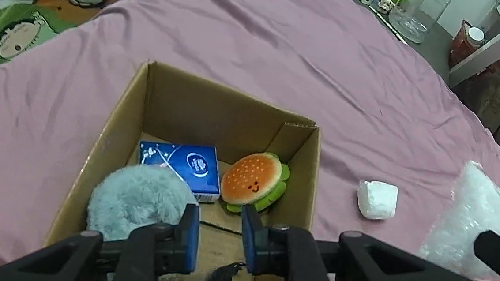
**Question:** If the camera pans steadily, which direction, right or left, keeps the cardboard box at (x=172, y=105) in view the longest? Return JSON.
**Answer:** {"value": "left"}

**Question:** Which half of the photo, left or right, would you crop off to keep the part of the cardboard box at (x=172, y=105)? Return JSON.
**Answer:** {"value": "right"}

